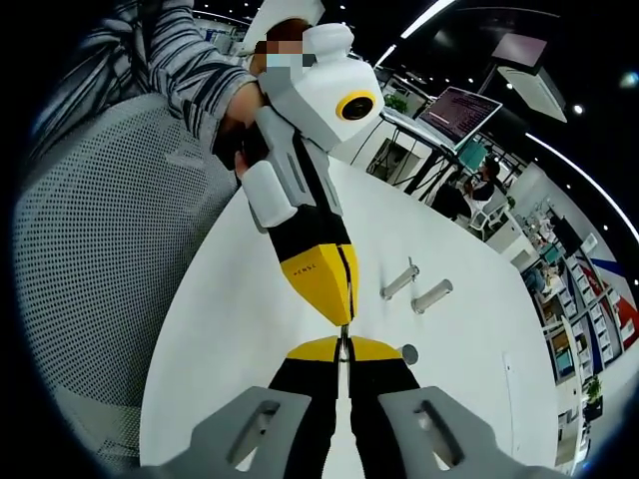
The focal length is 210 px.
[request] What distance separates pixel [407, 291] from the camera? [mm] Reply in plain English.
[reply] The distance from the camera to pixel [407, 291] is 298mm.
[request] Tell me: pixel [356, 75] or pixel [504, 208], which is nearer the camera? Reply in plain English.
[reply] Measured from the camera, the closer of pixel [356, 75] and pixel [504, 208] is pixel [356, 75].
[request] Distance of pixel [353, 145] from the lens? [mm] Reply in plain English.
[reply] Relative to the camera, pixel [353, 145] sits at a depth of 1922mm.
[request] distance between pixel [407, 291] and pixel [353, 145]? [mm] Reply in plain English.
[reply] As the crow flies, pixel [407, 291] to pixel [353, 145] is 1934mm.
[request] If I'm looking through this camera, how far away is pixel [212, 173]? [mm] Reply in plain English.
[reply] The camera depth at pixel [212, 173] is 232mm.
